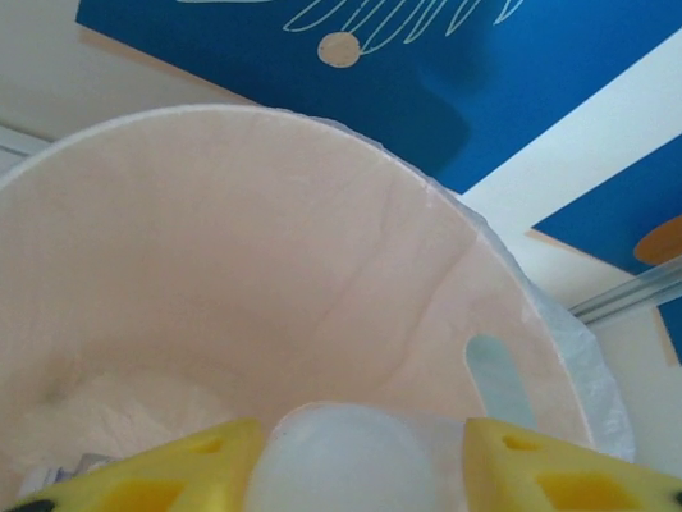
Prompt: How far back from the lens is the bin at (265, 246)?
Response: Close to 28.7 centimetres.

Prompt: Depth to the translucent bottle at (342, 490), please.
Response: About 7.5 centimetres.

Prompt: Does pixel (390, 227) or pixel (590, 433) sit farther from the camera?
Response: It's pixel (390, 227).

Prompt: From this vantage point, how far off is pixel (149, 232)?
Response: 23.7 centimetres, roughly.

